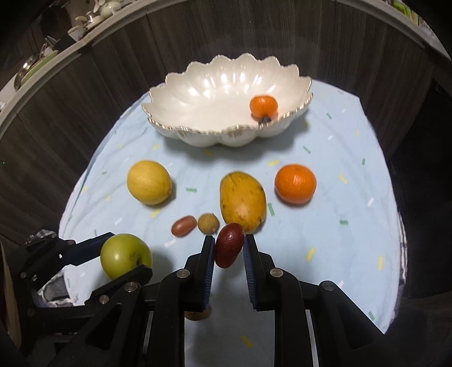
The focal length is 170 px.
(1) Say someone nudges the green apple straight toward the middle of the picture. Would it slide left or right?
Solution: right
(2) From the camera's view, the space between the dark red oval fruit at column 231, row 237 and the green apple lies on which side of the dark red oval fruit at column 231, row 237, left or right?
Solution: left
